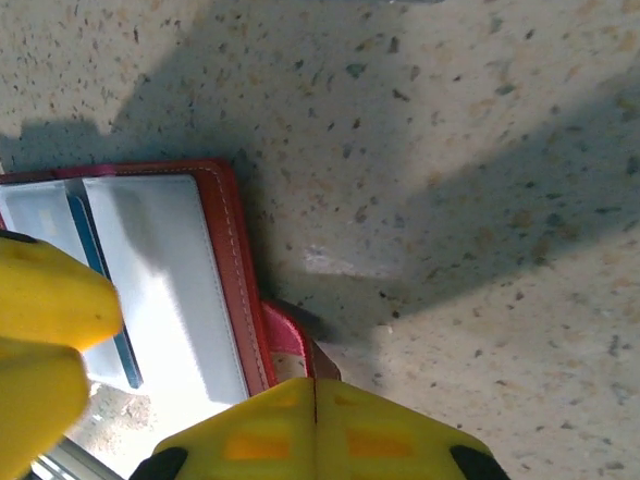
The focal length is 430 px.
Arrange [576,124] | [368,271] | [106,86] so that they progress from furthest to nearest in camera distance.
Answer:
1. [106,86]
2. [368,271]
3. [576,124]

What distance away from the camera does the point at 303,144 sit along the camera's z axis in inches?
4.28

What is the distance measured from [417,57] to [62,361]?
0.094 metres

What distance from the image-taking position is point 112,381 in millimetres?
173

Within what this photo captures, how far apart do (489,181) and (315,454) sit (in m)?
0.063

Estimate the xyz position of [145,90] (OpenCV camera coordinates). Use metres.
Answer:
(-0.054, -0.046, 0.129)

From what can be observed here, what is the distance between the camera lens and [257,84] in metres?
0.109

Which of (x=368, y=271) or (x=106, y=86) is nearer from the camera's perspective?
(x=368, y=271)

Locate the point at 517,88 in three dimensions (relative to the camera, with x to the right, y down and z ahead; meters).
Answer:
(0.037, -0.029, 0.081)

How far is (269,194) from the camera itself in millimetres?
120

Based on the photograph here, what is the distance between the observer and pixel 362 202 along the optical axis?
0.348ft

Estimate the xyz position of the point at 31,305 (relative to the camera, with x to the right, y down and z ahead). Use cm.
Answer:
(-7.8, 1.8, 11.2)

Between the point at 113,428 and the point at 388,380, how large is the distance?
18.4 centimetres

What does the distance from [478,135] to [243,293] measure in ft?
0.243

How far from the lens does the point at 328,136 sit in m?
0.105

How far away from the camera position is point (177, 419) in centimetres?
19.0

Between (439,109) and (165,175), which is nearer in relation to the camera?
(439,109)

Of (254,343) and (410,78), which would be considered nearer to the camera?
(410,78)

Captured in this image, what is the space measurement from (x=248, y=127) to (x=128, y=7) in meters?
0.052

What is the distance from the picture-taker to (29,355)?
7.8cm

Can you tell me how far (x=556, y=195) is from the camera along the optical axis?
0.277 ft

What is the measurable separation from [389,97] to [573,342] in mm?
67

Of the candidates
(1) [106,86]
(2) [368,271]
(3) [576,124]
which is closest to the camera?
(3) [576,124]
